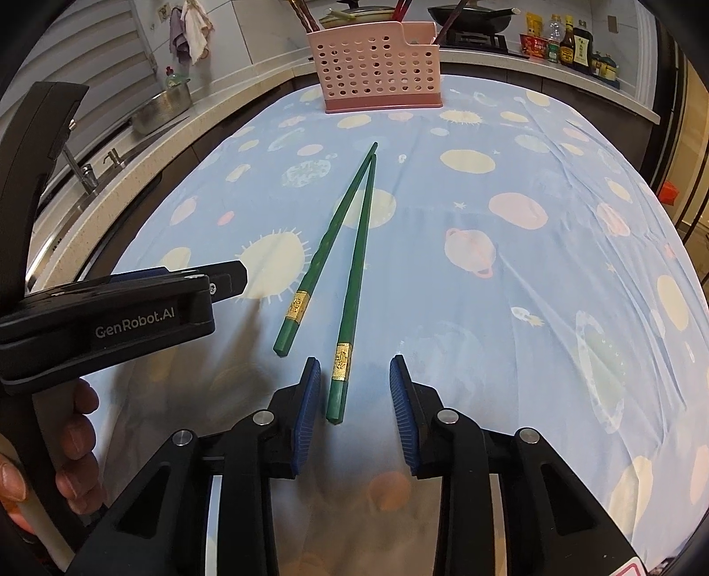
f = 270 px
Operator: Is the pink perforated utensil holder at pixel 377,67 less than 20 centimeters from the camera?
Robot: no
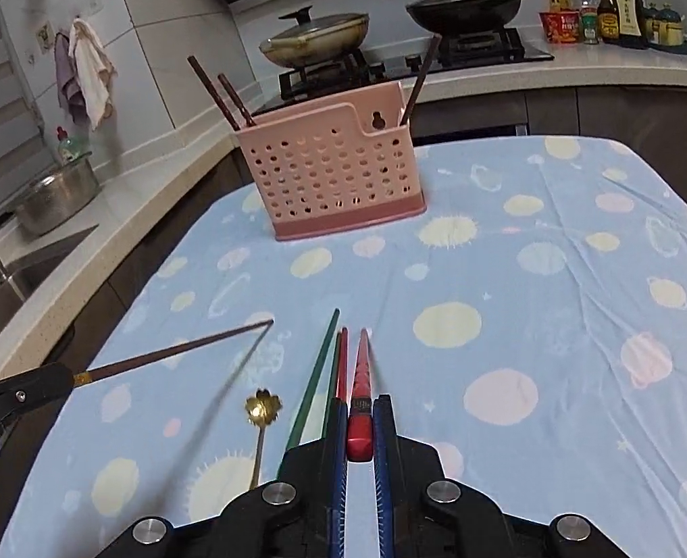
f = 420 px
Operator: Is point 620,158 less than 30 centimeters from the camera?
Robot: no
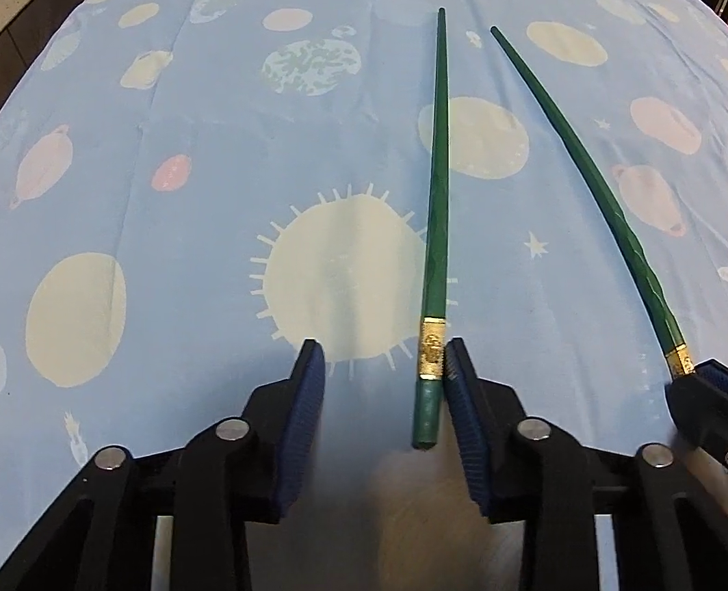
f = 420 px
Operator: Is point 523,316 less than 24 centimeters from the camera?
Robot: yes
